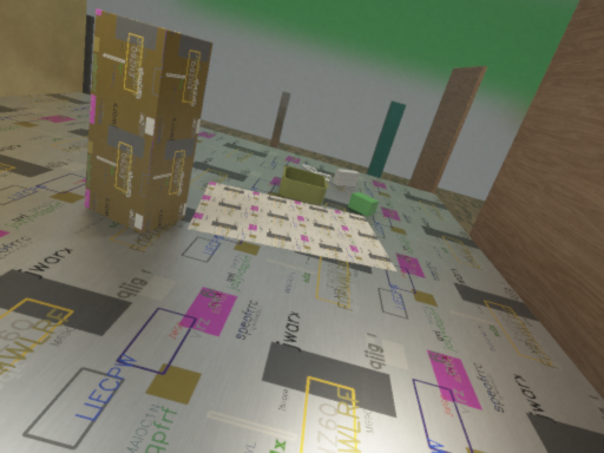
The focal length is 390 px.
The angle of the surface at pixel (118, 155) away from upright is 0°.
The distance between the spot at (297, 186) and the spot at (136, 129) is 13.7in.
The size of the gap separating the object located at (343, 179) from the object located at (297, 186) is 3.6in.
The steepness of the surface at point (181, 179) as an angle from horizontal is 90°.
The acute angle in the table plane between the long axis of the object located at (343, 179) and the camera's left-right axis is 33°.
